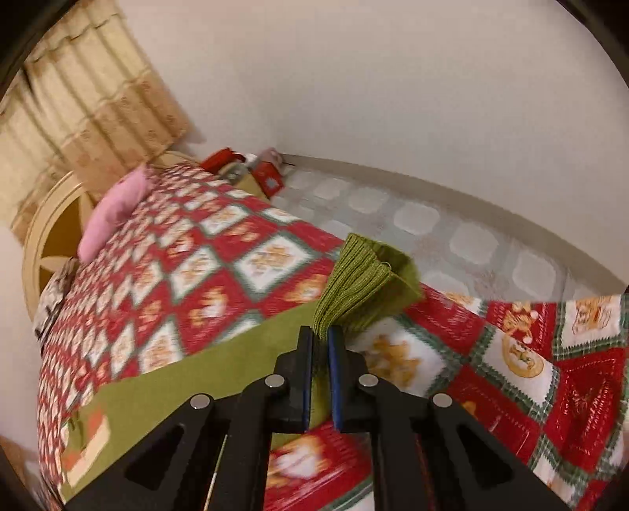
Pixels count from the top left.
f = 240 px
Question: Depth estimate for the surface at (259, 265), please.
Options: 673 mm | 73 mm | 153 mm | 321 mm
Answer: 321 mm

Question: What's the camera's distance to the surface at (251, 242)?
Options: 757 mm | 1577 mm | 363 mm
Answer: 363 mm

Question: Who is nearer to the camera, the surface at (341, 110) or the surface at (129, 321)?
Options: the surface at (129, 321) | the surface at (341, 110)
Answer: the surface at (129, 321)

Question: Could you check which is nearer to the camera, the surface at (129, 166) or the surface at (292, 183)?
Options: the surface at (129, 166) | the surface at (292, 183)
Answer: the surface at (129, 166)

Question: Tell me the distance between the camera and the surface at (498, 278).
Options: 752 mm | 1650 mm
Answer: 752 mm

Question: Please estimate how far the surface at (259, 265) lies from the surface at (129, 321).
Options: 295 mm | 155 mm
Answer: 295 mm

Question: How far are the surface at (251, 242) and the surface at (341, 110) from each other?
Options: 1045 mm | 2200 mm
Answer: 1045 mm

